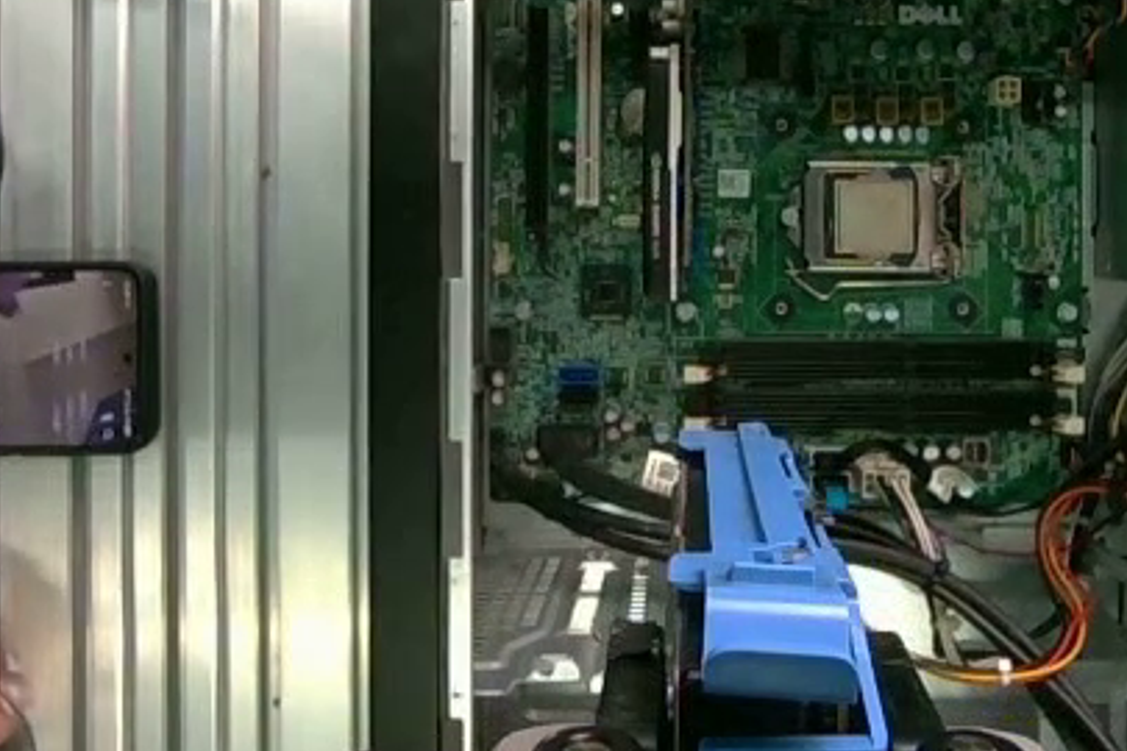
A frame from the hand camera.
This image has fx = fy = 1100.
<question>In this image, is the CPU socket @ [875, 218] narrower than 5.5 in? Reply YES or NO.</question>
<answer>YES.</answer>
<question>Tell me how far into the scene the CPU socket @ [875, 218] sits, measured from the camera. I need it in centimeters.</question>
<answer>44.6</answer>
